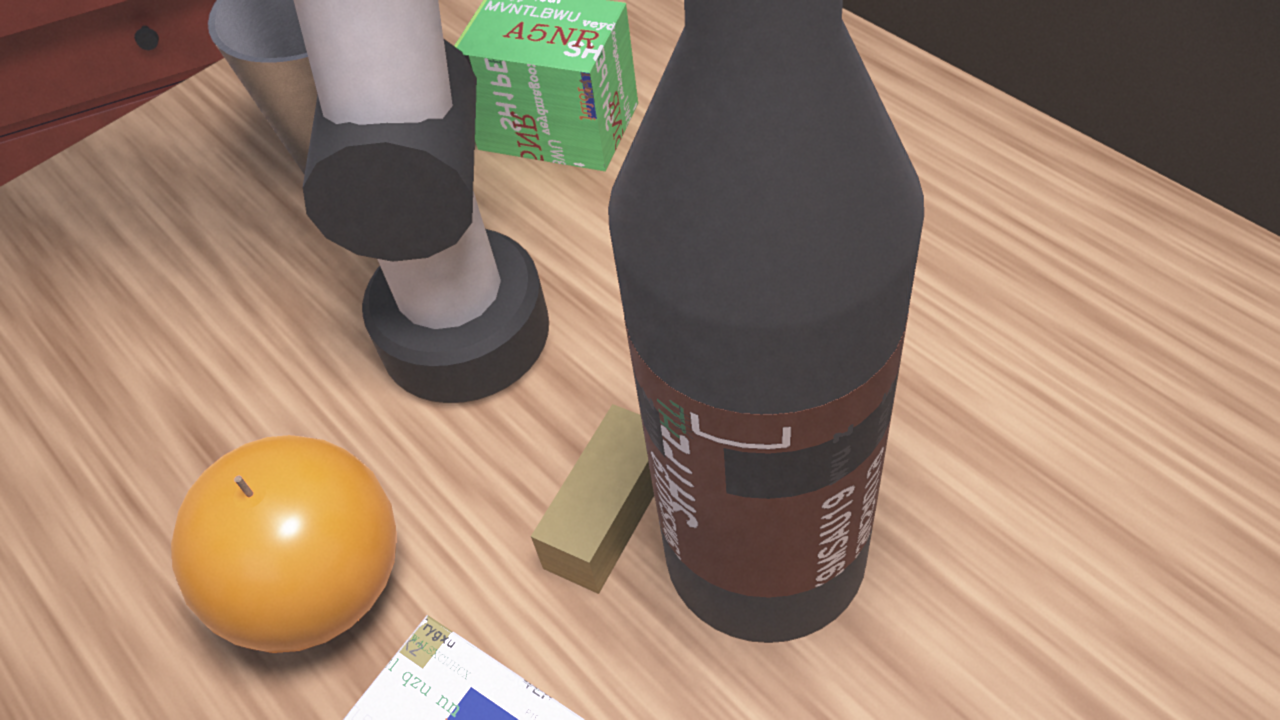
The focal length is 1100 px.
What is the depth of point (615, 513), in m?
0.40
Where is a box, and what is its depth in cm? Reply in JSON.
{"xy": [552, 79], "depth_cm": 50.2}
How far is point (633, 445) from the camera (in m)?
0.41
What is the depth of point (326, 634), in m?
0.38
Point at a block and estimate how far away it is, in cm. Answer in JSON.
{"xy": [598, 504], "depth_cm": 40.2}
